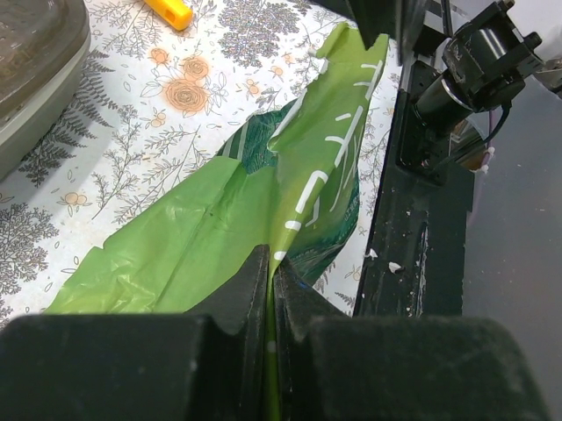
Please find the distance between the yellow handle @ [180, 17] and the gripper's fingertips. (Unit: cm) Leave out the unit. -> 34
